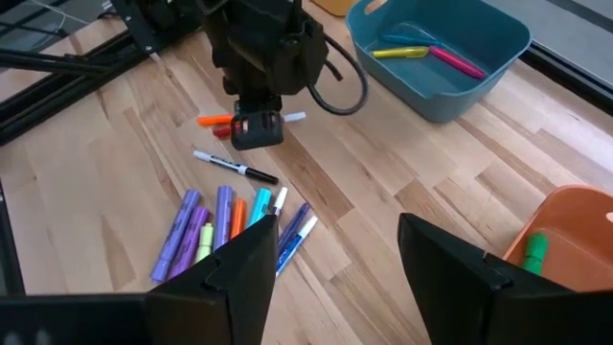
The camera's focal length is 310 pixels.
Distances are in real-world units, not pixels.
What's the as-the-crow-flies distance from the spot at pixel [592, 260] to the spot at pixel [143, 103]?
About 64 centimetres, straight-line.
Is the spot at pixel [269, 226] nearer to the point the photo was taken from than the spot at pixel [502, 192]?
yes
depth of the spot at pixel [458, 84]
Roughly 43 centimetres from the viewpoint.
